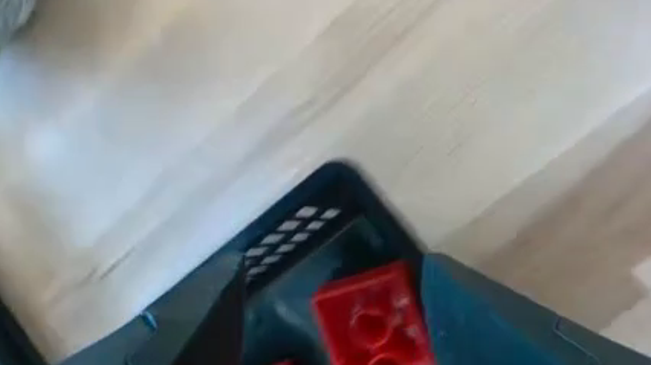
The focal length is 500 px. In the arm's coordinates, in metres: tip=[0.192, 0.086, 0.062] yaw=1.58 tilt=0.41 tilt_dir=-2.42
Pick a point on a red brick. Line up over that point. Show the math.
Red brick: pixel (385, 362)
Where the gripper would land: (380, 235)
Gap right in the picture ≈ 0.005 m
Gap up in the picture ≈ -0.041 m
Picture right, in the arm's axes = (cos(yaw), sin(yaw)) = (cos(1.58), sin(1.58)) = (-0.009, 1.000)
Picture up, in the arm's axes = (-sin(yaw), cos(yaw)) = (-1.000, -0.009)
Move = gap right * picture right + gap up * picture up = 0.005 * (-0.009, 1.000) + (-0.041) * (-1.000, -0.009) = (0.041, 0.005) m
Target = tip + move = (0.192, 0.086) + (0.041, 0.005) = (0.233, 0.091) m
Distance to move = sqrt(0.041^2 + 0.005^2) = 0.041 m
Lined up to begin with (within 0.02 m)? 0.041 >= 0.02, so no
